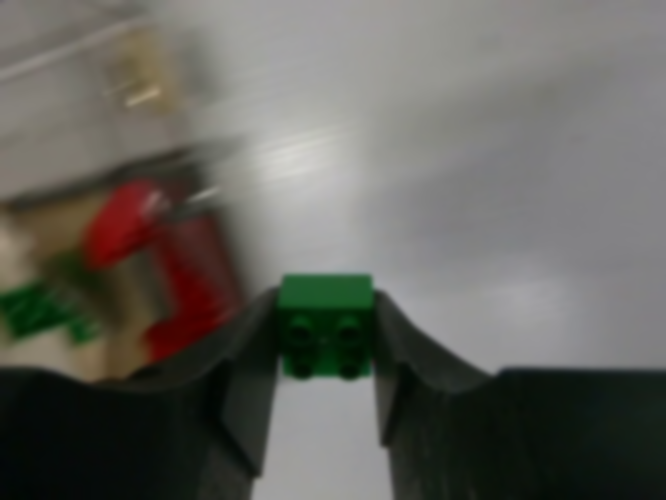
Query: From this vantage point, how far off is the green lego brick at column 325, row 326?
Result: 130 mm
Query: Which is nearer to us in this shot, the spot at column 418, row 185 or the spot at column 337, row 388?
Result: The spot at column 418, row 185
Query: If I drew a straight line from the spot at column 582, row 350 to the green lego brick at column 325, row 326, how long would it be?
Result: 192 mm
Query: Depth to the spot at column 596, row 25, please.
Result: 191 mm
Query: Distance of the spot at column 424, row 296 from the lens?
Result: 246 mm
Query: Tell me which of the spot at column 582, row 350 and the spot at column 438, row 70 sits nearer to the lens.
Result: The spot at column 438, row 70
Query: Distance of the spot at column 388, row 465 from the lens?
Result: 91 mm
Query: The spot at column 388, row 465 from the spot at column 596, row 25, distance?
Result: 214 mm
